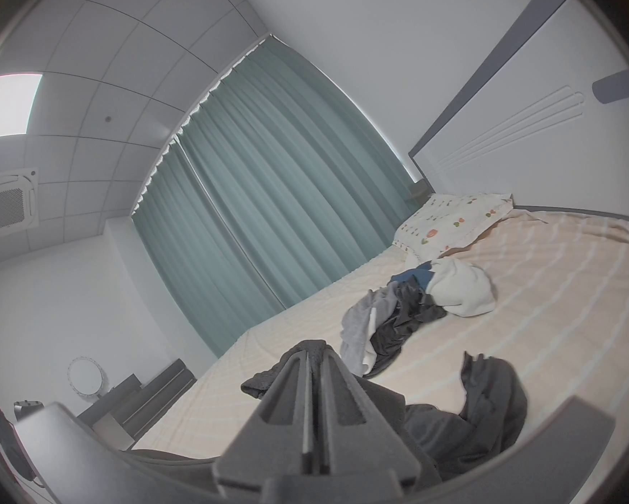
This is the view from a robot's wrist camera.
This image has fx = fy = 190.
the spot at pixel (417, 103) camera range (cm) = 67
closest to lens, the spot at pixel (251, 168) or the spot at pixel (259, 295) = spot at pixel (251, 168)
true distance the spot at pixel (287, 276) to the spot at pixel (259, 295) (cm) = 43
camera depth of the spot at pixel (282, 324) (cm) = 122
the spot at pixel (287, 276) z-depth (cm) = 187
